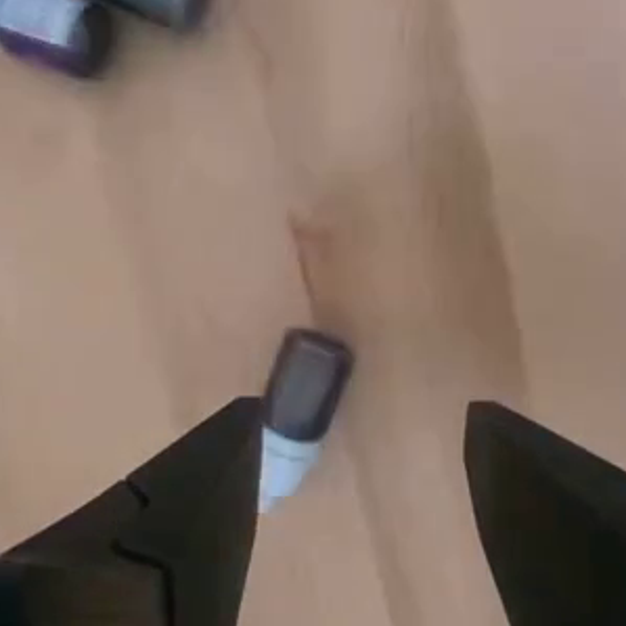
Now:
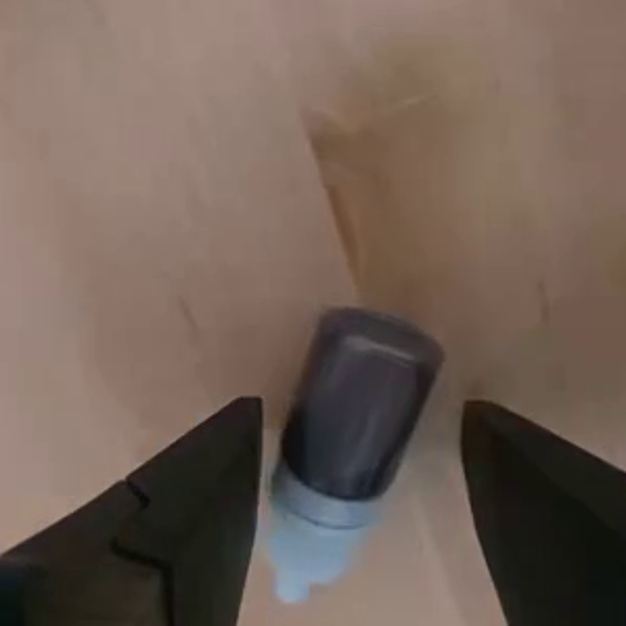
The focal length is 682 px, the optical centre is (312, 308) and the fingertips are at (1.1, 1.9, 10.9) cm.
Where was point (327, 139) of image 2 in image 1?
[301, 231]
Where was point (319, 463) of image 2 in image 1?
[279, 415]
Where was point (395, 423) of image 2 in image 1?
[323, 393]
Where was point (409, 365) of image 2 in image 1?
[332, 358]
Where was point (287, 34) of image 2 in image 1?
[282, 164]
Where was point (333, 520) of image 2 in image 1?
[290, 454]
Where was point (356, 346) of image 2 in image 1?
[304, 348]
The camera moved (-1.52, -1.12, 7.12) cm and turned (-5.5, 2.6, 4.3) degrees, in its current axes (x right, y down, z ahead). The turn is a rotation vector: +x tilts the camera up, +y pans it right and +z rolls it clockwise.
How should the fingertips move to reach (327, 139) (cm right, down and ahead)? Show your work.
Match in image 1: (301, 231)
Lens distortion: small
Corrected for the turn = (301, 231) rotated by (5.5, -2.6, -4.3) degrees = (261, 166)
Parallax in x = 261 - 327 = -66 px
Pixels from centre = 261 - 312 = -51 px
Depth = (focal length * move right - pixels from centre * move ahead) / parallax = (682 * (-1.52) - (-51) * 7.12) / (-66) = (-1036.64 - (-363.12)) / (-66) = -673.52 / (-66) = 10.2 cm
Right of the camera = (x - centre x) * depth / focal length = (327 - 312) * 10.2 / 682 = 0.2 cm
Down from the camera = (y - centre y) * depth / focal length = (139 - 308) * 10.2 / 682 = -2.5 cm
Offset = (right, down, depth) - fingertips = (0.2, -2.5, 10.2) - (1.1, 1.9, 10.9) = (-0.9, -4.4, -0.7) cm
Would closing now pinch that exact spot? no
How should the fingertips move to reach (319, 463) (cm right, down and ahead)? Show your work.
Match in image 1: (279, 415)
Lens distortion: small
Corrected for the turn = (279, 415) rotated by (5.5, -2.6, -4.3) degrees = (254, 352)
Parallax in y = 352 - 463 = -111 px
Pixels from centre = 352 - 308 = 44 px
Depth = (focal length * move down - pixels from centre * move ahead) / parallax = (682 * (-1.12) - 44 * 7.12) / (-111) = (-763.84 - 313.28) / (-111) = -1077.12 / (-111) = 9.7 cm
Right of the camera = (x - centre x) * depth / focal length = (319 - 312) * 9.7 / 682 = 0.1 cm
Down from the camera = (y - centre y) * depth / focal length = (463 - 308) * 9.7 / 682 = 2.2 cm
Offset = (right, down, depth) - fingertips = (0.1, 2.2, 9.7) - (1.1, 1.9, 10.9) = (-1.0, 0.3, -1.2) cm
Would closing now pinch that exact spot? yes
